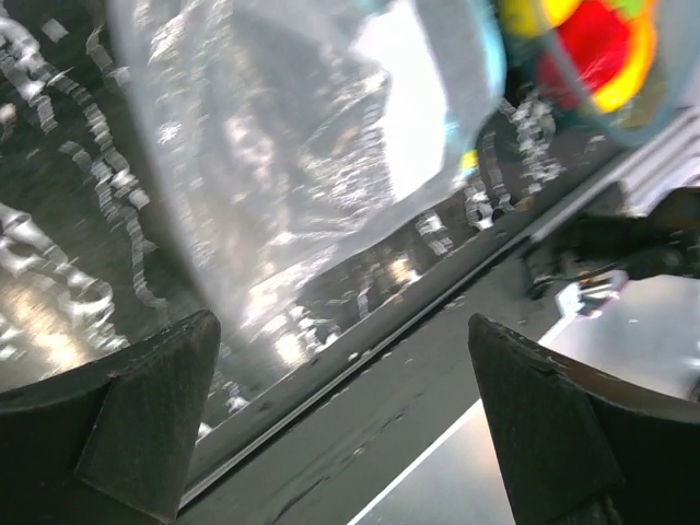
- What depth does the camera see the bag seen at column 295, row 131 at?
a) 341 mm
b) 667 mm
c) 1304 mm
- a)
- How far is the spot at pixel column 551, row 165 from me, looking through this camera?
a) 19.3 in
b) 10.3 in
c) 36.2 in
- a)
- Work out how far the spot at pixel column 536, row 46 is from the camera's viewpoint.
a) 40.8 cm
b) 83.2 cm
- a)
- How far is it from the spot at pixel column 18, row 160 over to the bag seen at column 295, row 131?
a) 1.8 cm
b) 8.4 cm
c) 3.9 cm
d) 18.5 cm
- d)
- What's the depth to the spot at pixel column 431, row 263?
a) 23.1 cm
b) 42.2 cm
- b)
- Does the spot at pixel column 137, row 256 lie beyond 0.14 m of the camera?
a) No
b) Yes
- b)
